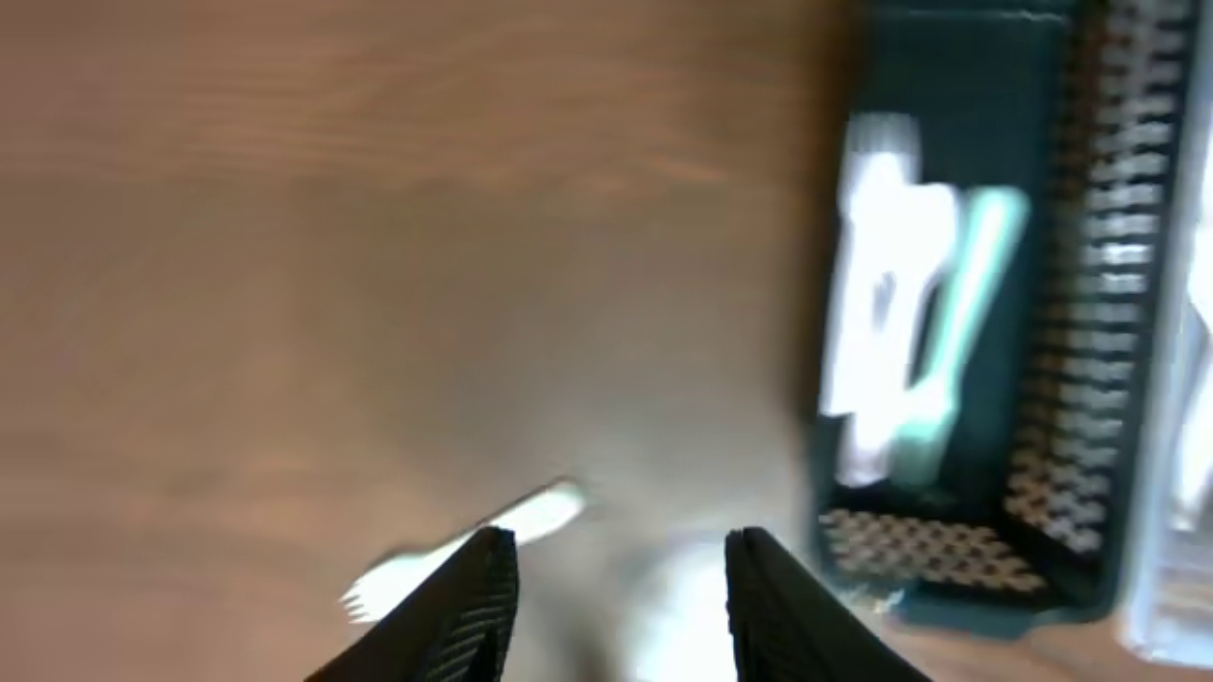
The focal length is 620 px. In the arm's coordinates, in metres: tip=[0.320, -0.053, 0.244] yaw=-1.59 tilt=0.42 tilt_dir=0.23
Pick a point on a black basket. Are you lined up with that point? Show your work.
Black basket: pixel (1037, 86)
Spot straight below the gripper: (658, 379)
Gap right in the image ≈ 0.191 m
Gap up in the image ≈ 0.155 m
Image right, in the arm's axes = (cos(yaw), sin(yaw)) = (cos(-1.59), sin(-1.59)) = (-0.019, -1.000)
Image up, in the arm's axes = (-sin(yaw), cos(yaw)) = (1.000, -0.019)
Move = gap right × image right + gap up × image up = 0.191 × (-0.019, -1.000) + 0.155 × (1.000, -0.019) = (0.151, -0.194) m
New position = tip + move = (0.320, -0.053) + (0.151, -0.194) = (0.471, -0.247) m
Length of the move = √(0.151² + (-0.194)²) = 0.246 m
Lined up (within 0.02 m)? 0.246 ≥ 0.02, so no
